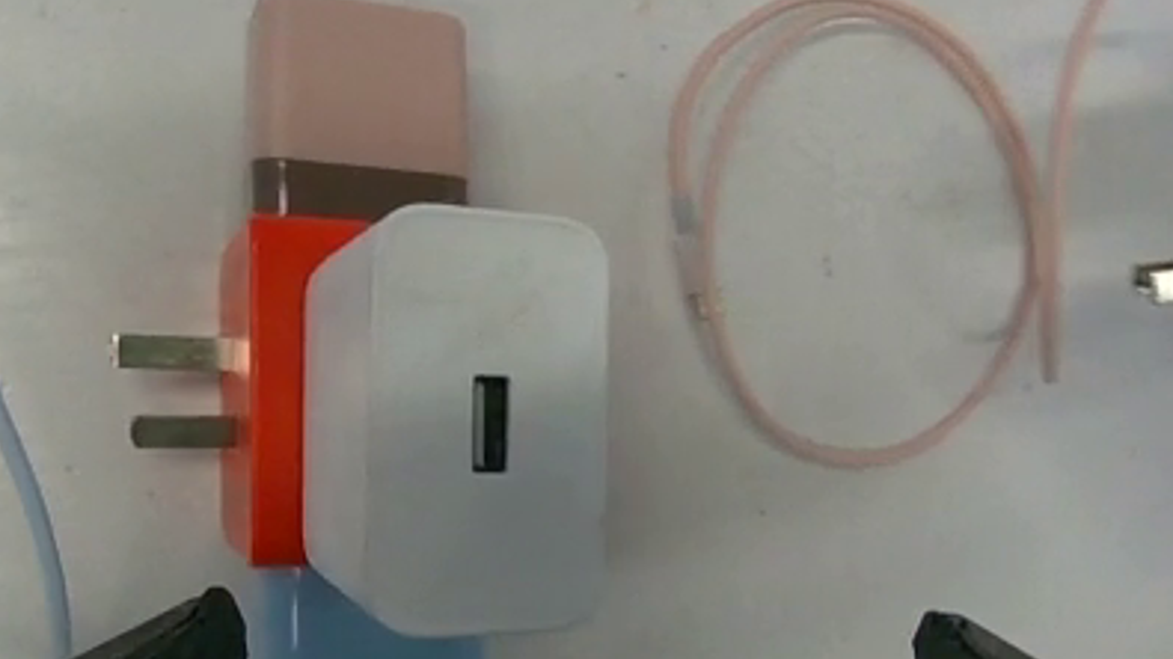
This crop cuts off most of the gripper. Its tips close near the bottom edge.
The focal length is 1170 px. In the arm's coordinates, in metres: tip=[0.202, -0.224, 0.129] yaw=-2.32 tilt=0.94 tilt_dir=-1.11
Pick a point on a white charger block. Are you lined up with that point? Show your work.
White charger block: pixel (458, 322)
Going straight down, the gripper lands at: (563, 628)
Gap right in the picture ≈ -0.015 m
Gap up in the picture ≈ 0.039 m
Picture right, in the arm's axes = (cos(yaw), sin(yaw)) = (cos(-2.32), sin(-2.32)) = (-0.681, -0.732)
Picture up, in the arm's axes = (-sin(yaw), cos(yaw)) = (0.732, -0.681)
Move = gap right × picture right + gap up × picture up = -0.015 × (-0.681, -0.732) + 0.039 × (0.732, -0.681) = (0.039, -0.016) m
Goal = tip + move = (0.202, -0.224) + (0.039, -0.016) = (0.241, -0.240) m
Distance to move = √(0.039² + (-0.016)²) = 0.042 m
Lined up (within 0.02 m)? 0.042 ≥ 0.02, so no
